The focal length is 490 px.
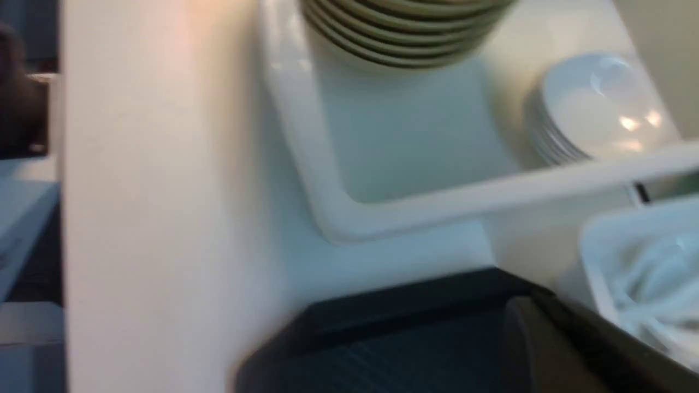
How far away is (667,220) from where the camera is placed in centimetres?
43.1

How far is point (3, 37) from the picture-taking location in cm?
39.2

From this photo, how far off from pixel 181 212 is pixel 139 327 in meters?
0.104

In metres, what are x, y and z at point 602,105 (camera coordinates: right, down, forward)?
(0.245, -0.102, 0.504)

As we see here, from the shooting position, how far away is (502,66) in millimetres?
575

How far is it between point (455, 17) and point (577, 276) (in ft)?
0.794

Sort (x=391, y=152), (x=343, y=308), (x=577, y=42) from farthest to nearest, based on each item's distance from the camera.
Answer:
(x=577, y=42) > (x=391, y=152) > (x=343, y=308)

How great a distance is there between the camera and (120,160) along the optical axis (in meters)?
0.454

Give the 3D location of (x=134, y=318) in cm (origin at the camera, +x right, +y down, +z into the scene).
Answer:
(-18.3, 9.2, 40.4)

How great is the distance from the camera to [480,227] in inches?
19.35

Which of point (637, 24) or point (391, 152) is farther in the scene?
point (637, 24)

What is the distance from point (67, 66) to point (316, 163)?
1.035 feet

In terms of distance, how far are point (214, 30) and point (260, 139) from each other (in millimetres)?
139

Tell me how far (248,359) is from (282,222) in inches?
4.85

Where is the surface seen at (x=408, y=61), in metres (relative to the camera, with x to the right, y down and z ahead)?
(0.043, -0.127, 0.437)

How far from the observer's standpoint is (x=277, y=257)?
0.444m

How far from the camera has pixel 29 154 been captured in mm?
456

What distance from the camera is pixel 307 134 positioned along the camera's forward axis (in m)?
0.332

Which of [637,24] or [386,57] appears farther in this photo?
[637,24]

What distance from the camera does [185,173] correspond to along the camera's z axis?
1.509 feet

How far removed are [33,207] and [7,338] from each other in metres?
0.354

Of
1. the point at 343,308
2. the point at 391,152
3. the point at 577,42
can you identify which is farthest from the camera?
the point at 577,42
